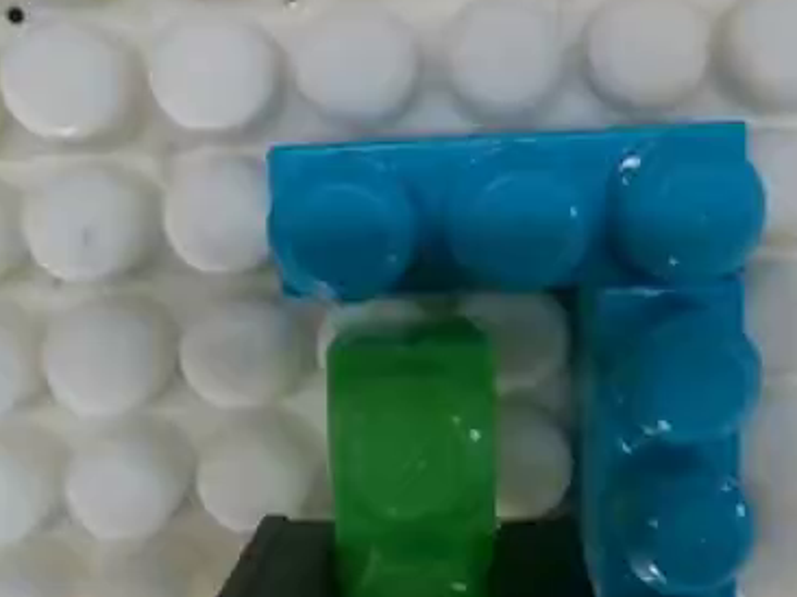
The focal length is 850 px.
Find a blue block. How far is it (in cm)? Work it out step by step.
Position in the image: (612, 205)
Edge pixels: (268, 226), (762, 200)
Span in pixels = √((762 - 268)² + (226 - 200)²) = 495 px
Actual span ≈ 8.8 cm
Distance from the camera = focal length × actual span / span in pixels = 850 × 8.8 / 495 = 15.1 cm
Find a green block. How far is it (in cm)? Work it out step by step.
Position in the image: (410, 388)
Edge pixels: (336, 512), (493, 512)
Span in pixels = 493 - 336 = 157 px
Actual span ≈ 2.4 cm
Distance from the camera = focal length × actual span / span in pixels = 850 × 2.4 / 157 = 13.0 cm
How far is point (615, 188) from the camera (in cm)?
15.9
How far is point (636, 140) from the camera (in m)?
0.162
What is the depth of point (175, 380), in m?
0.200
